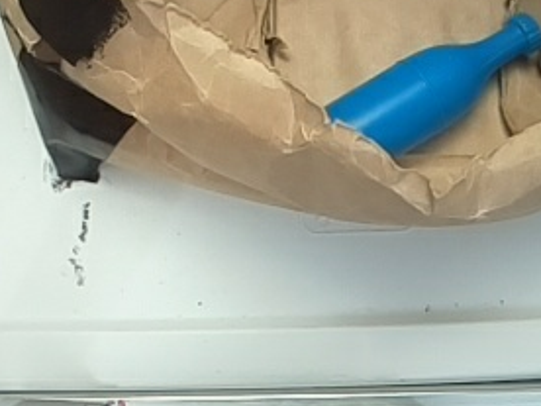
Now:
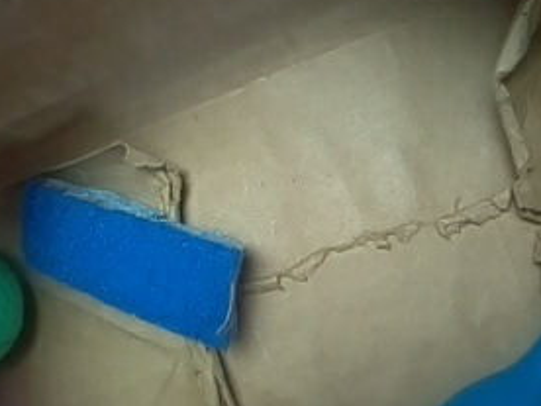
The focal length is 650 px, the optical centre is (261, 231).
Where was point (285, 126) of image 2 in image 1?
out of view
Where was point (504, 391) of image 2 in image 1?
[459, 51]
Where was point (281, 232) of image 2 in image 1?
out of view
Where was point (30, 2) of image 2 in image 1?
out of view
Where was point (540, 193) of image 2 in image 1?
out of view
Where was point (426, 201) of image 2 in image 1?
out of view
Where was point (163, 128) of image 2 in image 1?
out of view
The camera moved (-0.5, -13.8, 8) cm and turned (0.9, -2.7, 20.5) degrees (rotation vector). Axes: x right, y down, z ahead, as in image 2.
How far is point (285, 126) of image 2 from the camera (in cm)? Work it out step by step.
Same point in image 1: out of view, so can't triangulate
Depth ≈ 20.7 cm
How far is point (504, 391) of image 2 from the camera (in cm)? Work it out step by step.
Same point in image 1: (459, 51)
Lens distortion: small
Corrected for the turn = (459, 51) rotated by (-0.9, 2.7, -20.5) degrees = (416, -4)
Parallax in y = -4 - 391 = -395 px
Pixels from centre = -4 - 231 = -235 px
Depth = (focal length × move down - pixels from centre × move ahead) / parallax = (650 × (-13.8) - (-235) × 8) / (-395) = (-8970 - (-1880)) / (-395) = -7090 / (-395) = 17.9 cm
